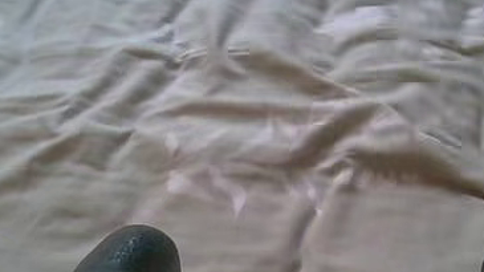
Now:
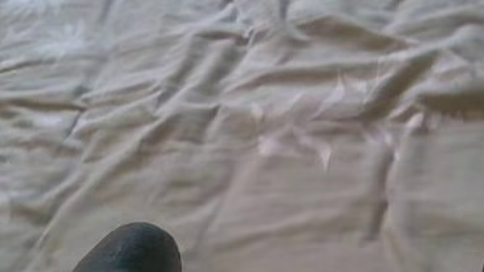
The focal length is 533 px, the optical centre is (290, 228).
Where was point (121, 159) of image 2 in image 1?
[6, 176]
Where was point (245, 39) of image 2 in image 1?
[177, 63]
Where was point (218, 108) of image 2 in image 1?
[130, 133]
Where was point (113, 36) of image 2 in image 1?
[32, 38]
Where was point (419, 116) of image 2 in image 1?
[349, 172]
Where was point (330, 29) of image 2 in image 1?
[268, 66]
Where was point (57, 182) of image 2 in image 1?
out of view
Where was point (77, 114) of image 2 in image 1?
out of view
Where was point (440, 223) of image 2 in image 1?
out of view
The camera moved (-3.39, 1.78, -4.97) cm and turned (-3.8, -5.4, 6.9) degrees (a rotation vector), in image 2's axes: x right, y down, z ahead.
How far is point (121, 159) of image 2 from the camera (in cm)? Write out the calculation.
Match in image 1: (6, 176)
Lens distortion: small
Corrected for the turn = (6, 176) rotated by (3.8, 5.4, -6.9) degrees = (60, 174)
Shift in x = 60 - 121 = -61 px
Pixels from centre = 60 - 290 = -230 px
Depth = (focal length * move right - pixels from centre * move ahead) / shift = (533 * (-3.39) - (-230) * (-4.97)) / (-61) = (-1806.87 - 1143.1) / (-61) = -2949.97 / (-61) = 48.4 cm
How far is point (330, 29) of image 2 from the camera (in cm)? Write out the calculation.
Match in image 1: (268, 66)
Lens distortion: small
Corrected for the turn = (268, 66) rotated by (3.8, 5.4, -6.9) degrees = (296, 28)
Shift in x = 296 - 330 = -34 px
Pixels from centre = 296 - 290 = 6 px
Depth = (focal length * move right - pixels from centre * move ahead) / shift = (533 * (-3.39) - 6 * (-4.97)) / (-34) = (-1806.87 - (-29.82)) / (-34) = -1777.05 / (-34) = 52.3 cm
